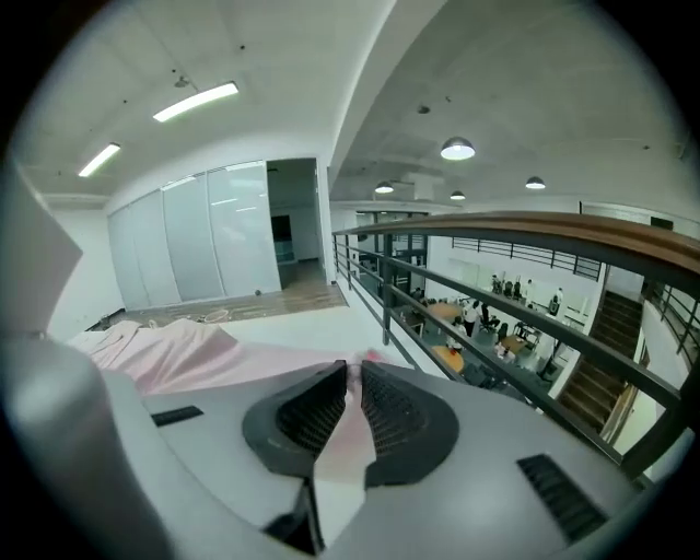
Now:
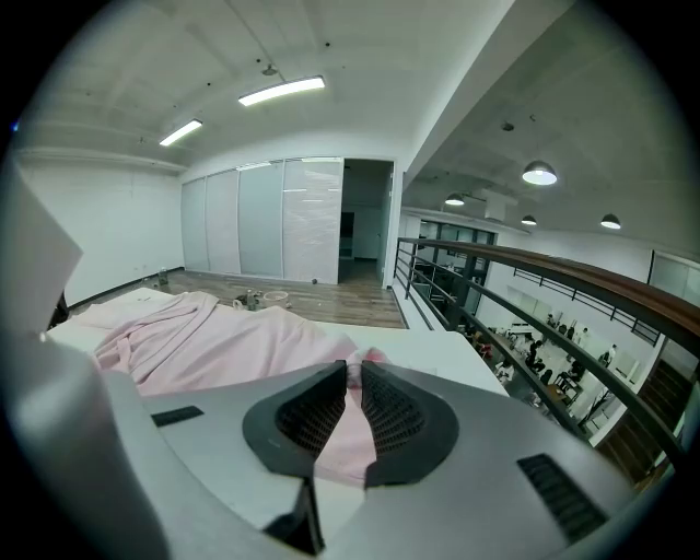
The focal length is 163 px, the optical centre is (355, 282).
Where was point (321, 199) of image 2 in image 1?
[249, 207]
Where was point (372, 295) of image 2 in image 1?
[318, 294]
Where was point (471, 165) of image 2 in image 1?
[396, 153]
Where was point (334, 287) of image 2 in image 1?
[278, 294]
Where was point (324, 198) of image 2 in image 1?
[252, 205]
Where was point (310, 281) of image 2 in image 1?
[253, 294]
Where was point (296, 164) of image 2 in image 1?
[219, 174]
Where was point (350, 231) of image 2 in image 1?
[288, 234]
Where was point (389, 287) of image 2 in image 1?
[334, 282]
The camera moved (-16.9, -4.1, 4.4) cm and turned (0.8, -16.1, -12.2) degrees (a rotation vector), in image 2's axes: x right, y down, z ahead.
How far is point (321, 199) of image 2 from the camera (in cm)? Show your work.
In image 1: (249, 207)
Lens distortion: too large to triangulate
Depth ≈ 268.6 cm
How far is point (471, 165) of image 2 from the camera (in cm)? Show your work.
In image 1: (396, 153)
Lens distortion: too large to triangulate
Depth ≈ 318.1 cm
